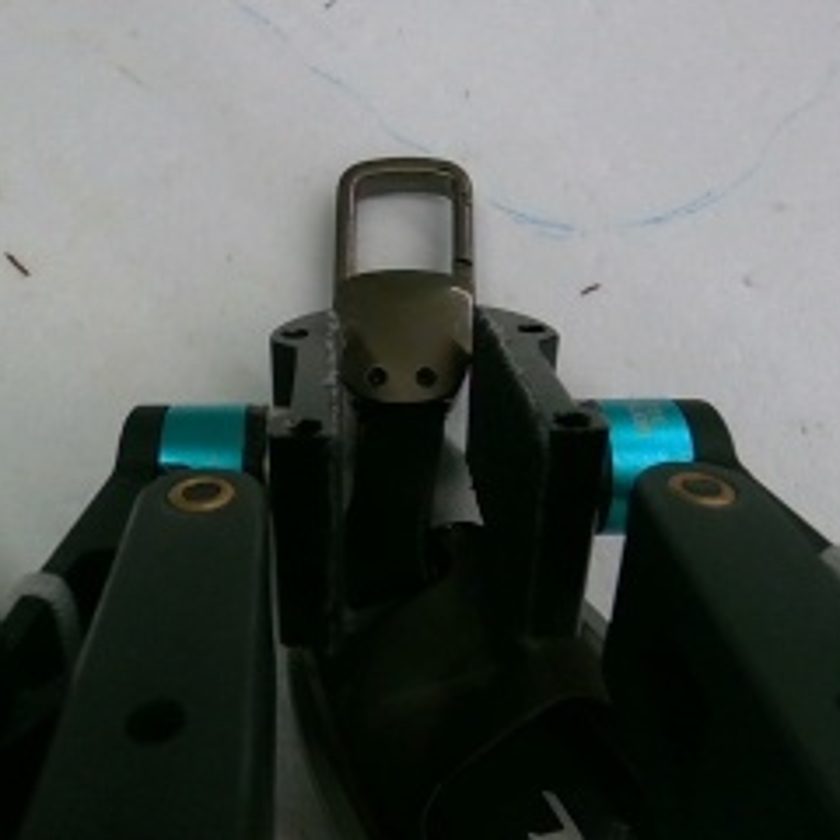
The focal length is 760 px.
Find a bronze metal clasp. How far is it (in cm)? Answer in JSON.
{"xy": [404, 264], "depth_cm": 12.0}
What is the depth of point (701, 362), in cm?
11.6
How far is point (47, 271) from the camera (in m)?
0.117
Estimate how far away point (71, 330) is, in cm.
11.4
